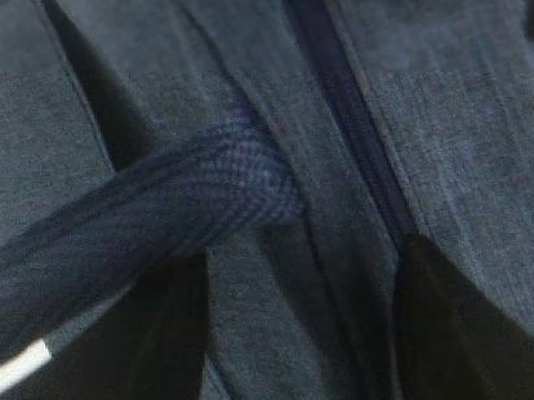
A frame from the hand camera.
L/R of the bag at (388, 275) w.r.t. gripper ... right
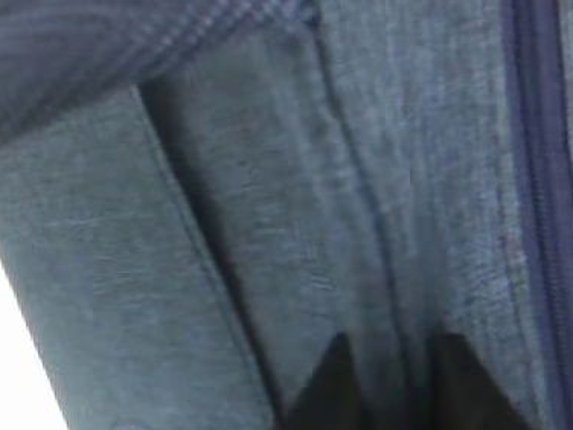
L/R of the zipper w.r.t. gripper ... right
